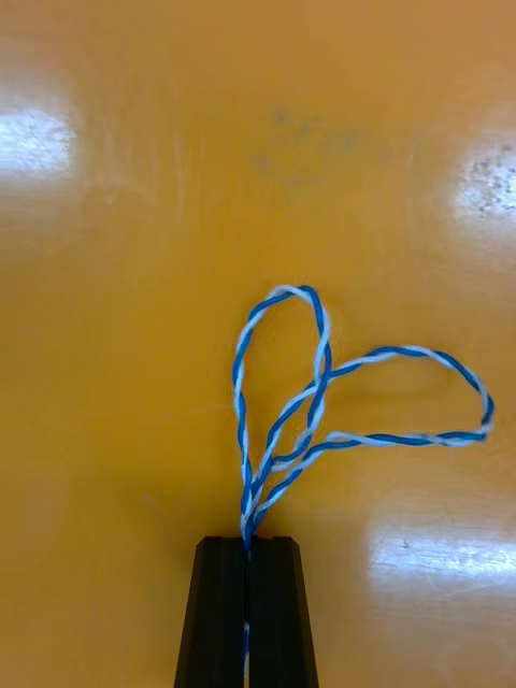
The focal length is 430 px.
pixel 452,496 camera depth: 10.0cm
nearer the camera, pixel 228,356 or pixel 449,645: pixel 228,356
depth of pixel 452,292: 8.7cm
distance between pixel 82,541 and pixel 452,496: 9.0cm
